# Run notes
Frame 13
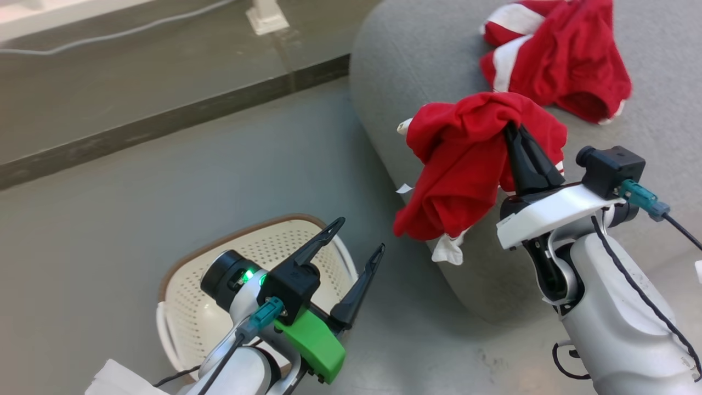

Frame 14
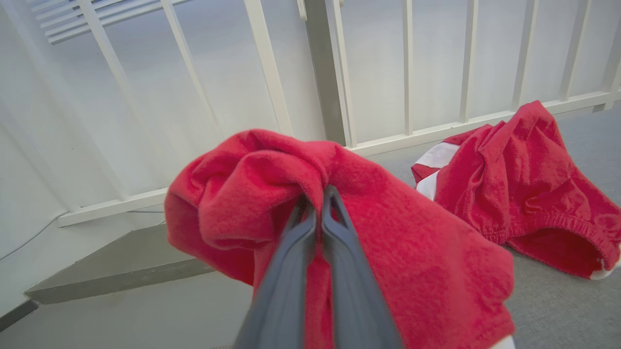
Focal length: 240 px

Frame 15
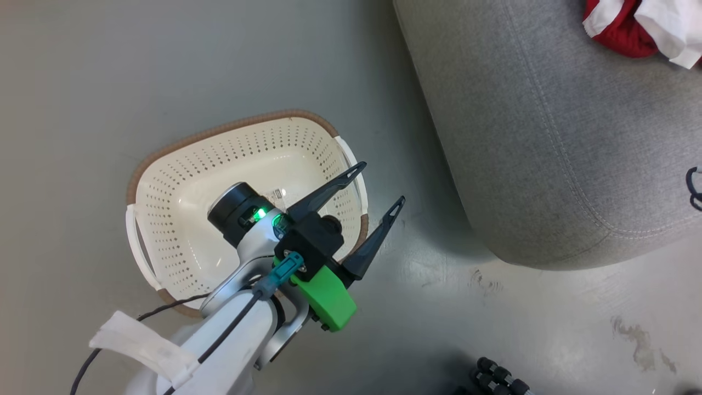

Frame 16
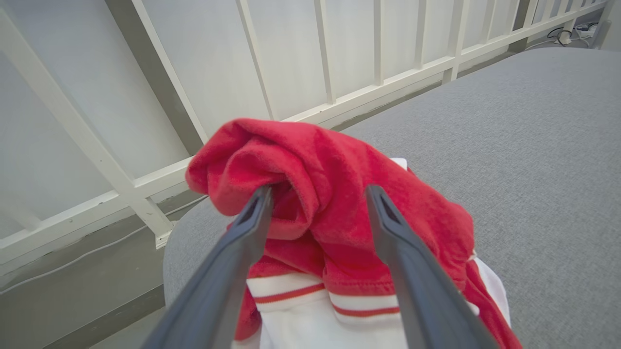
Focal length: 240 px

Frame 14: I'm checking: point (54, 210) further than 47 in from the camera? no
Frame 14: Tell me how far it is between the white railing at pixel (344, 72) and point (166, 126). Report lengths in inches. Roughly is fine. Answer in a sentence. The segment joining the white railing at pixel (344, 72) and point (166, 126) has a length of 28 in.
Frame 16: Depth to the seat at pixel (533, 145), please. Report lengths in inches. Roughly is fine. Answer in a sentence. The range from the camera to the seat at pixel (533, 145) is 10 in.
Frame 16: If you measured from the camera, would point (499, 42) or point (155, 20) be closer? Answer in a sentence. Out of point (499, 42) and point (155, 20), closest to the camera is point (155, 20).
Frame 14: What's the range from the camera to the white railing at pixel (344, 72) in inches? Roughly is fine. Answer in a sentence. The camera sees the white railing at pixel (344, 72) at a depth of 26 in.
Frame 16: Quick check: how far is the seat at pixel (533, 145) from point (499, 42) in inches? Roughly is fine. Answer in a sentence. A string stretched from the seat at pixel (533, 145) to point (499, 42) would measure 43 in.
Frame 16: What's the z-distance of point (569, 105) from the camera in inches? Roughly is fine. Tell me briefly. The distance between the lens and point (569, 105) is 13 in.
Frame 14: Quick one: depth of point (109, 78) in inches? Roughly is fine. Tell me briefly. The range from the camera to point (109, 78) is 31 in.
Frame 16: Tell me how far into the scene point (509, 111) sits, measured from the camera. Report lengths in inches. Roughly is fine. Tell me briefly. Measured from the camera, point (509, 111) is 13 in away.
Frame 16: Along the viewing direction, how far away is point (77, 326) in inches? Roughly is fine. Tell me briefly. The distance from the camera to point (77, 326) is 19 in.
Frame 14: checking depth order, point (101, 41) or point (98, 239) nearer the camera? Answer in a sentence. Between point (98, 239) and point (101, 41), the nearer to the camera turns out to be point (101, 41).
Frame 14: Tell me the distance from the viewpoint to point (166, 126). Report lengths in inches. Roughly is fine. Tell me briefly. The camera sees point (166, 126) at a depth of 36 in.
